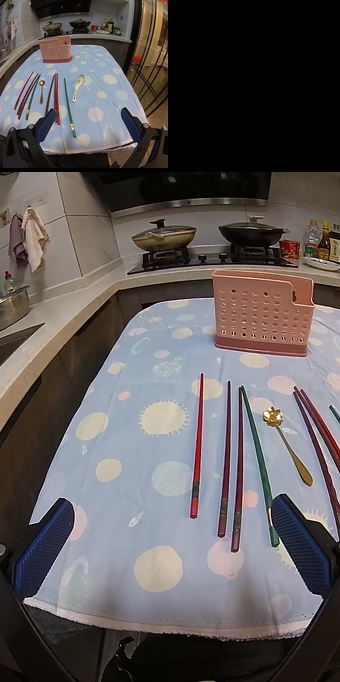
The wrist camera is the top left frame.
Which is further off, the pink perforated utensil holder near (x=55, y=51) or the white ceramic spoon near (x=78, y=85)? The pink perforated utensil holder.
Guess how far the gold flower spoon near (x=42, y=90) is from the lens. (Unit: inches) About 11.4 inches.
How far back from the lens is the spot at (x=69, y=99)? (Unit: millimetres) About 262 millimetres.
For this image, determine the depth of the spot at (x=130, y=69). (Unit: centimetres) About 113.6 centimetres.
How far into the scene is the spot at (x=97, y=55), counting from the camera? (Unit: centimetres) About 51.8 centimetres.
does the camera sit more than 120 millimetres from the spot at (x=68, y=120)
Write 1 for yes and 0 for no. 1
